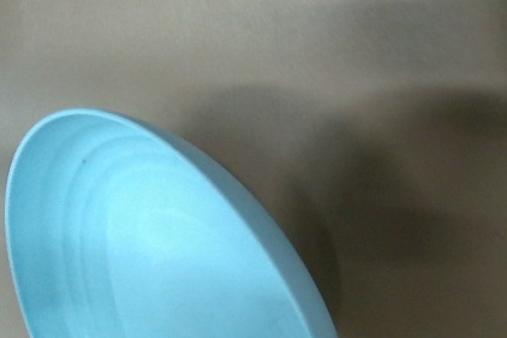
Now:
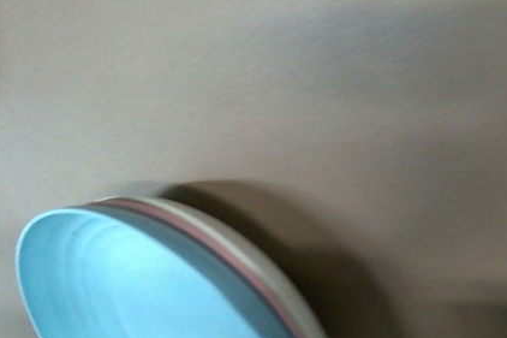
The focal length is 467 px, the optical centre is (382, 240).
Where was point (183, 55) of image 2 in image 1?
[163, 48]
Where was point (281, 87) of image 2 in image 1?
[230, 78]
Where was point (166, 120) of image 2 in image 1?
[148, 91]
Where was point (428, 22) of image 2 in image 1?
[320, 50]
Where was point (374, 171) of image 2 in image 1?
[287, 141]
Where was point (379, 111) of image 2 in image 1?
[291, 102]
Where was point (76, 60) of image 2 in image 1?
[82, 39]
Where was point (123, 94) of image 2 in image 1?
[117, 68]
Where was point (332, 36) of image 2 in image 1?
[263, 50]
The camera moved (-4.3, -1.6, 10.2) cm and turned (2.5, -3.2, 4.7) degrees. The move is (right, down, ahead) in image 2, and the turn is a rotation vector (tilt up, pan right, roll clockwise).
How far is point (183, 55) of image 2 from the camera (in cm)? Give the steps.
In image 1: (163, 48)
Lens distortion: small
With the camera's turn undone = (163, 48) rotated by (-2.5, 3.2, -4.7) degrees = (184, 92)
Disparity in y = 92 − 55 = 37 px
Pixels from centre = 92 − 240 = -148 px
Depth = (focal length × move down − pixels from centre × move ahead) ÷ disparity = (467 × (-1.6) − (-148) × 10.2) ÷ 37 = (-747.2 − (-1509.6)) ÷ 37 = 762.4 ÷ 37 = 20.6 cm
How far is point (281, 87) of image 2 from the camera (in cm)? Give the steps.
In image 1: (230, 78)
Lens distortion: small
With the camera's turn undone = (230, 78) rotated by (-2.5, 3.2, -4.7) degrees = (249, 114)
Disparity in x = 249 − 281 = -32 px
Pixels from centre = 249 − 382 = -133 px
Depth = (focal length × move right − pixels from centre × move ahead) ÷ disparity = (467 × (-4.3) − (-133) × 10.2) ÷ (-32) = (-2008.1 − (-1356.6)) ÷ (-32) = -651.5 ÷ (-32) = 20.4 cm
